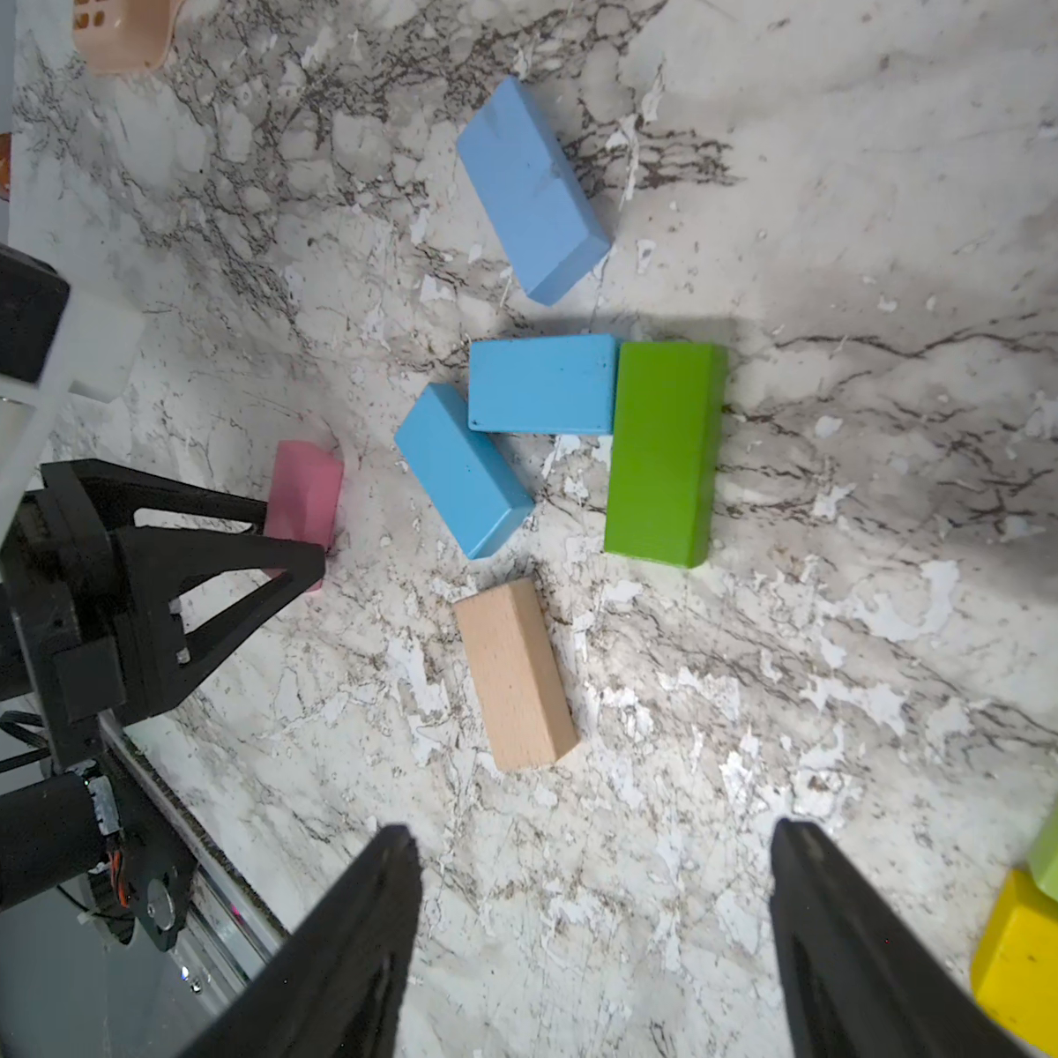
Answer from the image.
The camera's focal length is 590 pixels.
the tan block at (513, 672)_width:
3.3 cm
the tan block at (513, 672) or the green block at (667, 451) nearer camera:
The green block
